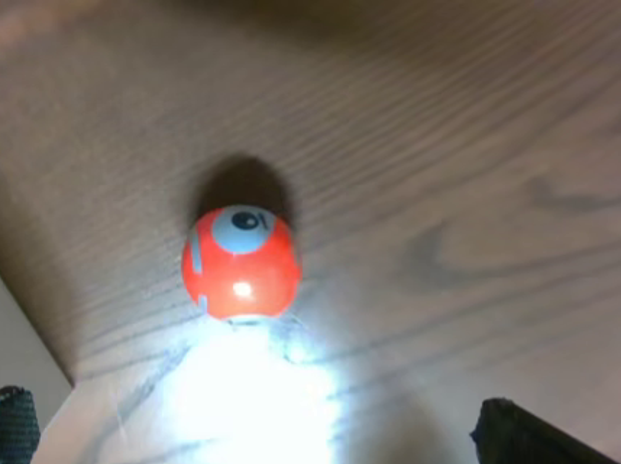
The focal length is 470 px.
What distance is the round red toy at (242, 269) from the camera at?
approx. 20.8 cm

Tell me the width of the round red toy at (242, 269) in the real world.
approx. 5.4 cm

